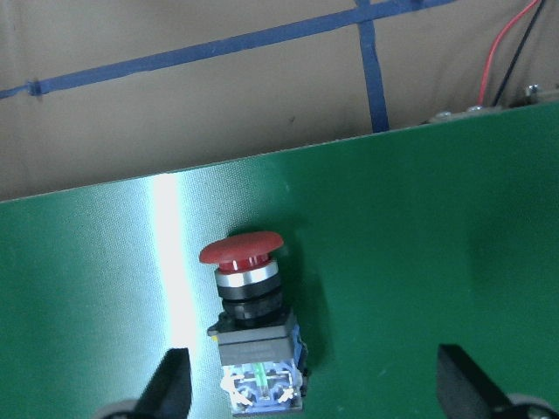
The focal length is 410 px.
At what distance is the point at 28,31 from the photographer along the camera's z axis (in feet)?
0.96

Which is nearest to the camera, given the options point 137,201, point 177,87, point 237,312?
point 237,312

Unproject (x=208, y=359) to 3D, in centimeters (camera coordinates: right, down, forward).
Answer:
(-3.9, 7.9, 21.6)

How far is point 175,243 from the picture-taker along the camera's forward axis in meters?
0.21

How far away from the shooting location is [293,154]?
0.659 ft

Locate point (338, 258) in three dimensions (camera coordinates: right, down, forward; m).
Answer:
(0.028, 0.025, 0.203)

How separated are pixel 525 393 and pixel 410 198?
107 millimetres

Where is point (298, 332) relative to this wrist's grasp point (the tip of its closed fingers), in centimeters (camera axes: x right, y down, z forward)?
(-0.4, 0.2, 3.6)

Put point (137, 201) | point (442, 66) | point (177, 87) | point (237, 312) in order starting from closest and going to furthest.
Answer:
point (237, 312)
point (137, 201)
point (442, 66)
point (177, 87)

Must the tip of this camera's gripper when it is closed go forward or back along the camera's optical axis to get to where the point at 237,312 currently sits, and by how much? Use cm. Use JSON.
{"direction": "forward", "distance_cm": 2.4}

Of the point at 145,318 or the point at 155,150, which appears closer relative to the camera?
the point at 145,318

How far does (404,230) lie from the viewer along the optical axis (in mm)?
197

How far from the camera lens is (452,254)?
194 mm

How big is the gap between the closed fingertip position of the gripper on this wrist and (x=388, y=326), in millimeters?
57

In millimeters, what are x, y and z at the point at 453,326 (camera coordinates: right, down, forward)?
(83, 56, 195)

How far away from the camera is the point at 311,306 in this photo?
8.11 inches

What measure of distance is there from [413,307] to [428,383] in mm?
38

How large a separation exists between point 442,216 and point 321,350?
89mm

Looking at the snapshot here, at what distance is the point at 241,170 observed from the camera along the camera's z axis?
206mm

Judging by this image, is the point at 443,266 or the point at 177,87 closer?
the point at 443,266

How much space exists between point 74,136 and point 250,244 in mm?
186

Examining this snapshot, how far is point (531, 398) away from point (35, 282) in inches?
10.19

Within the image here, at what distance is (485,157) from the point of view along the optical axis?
0.19m

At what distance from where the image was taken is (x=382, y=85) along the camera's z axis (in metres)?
0.26

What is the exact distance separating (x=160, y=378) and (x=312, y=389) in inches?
4.24

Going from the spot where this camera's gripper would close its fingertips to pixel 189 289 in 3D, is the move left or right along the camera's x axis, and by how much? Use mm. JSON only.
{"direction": "left", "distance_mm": 61}
